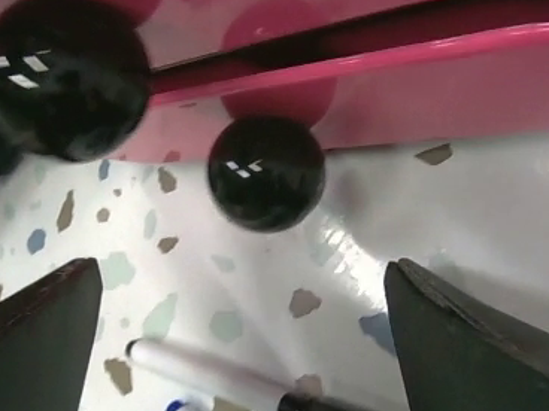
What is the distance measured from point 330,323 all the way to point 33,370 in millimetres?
89

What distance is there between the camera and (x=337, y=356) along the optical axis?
16.6 centimetres

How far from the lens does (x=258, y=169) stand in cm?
13.6

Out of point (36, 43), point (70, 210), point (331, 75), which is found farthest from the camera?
point (70, 210)

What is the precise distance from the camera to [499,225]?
0.145 m

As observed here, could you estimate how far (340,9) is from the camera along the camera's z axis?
0.314 feet

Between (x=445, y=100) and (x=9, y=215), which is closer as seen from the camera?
(x=445, y=100)

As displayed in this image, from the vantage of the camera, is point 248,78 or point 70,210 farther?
point 70,210

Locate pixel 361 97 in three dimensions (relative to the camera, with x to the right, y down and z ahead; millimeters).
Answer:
(18, -23, 124)

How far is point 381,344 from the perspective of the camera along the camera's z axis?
15.8cm

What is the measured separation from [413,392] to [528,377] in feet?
0.175

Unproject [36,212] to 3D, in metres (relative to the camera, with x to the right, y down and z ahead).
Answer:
(-0.115, 0.003, 0.278)

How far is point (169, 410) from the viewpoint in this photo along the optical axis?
19.1cm

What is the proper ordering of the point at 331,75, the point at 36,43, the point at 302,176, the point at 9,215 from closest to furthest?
the point at 36,43
the point at 331,75
the point at 302,176
the point at 9,215

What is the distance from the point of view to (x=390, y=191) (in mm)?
165

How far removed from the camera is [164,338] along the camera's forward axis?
0.686 feet

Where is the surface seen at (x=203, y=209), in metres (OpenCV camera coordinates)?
(-0.025, 0.001, 0.209)

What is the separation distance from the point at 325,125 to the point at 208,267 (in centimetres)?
7.8

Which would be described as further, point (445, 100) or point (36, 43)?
point (445, 100)

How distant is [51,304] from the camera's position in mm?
113

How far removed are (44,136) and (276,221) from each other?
0.061 meters

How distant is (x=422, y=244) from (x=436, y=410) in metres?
0.053
